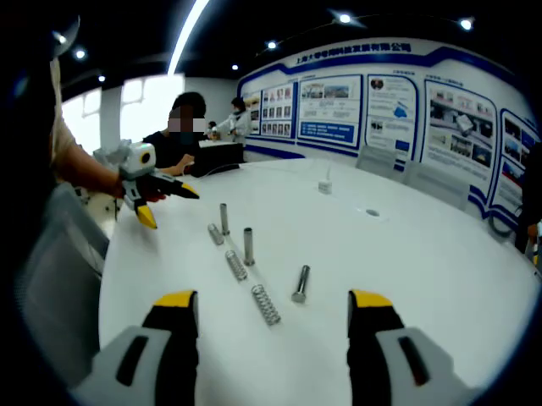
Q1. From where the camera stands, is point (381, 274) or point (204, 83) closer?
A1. point (381, 274)

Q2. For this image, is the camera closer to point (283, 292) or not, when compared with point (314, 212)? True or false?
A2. true

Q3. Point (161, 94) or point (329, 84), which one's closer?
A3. point (329, 84)

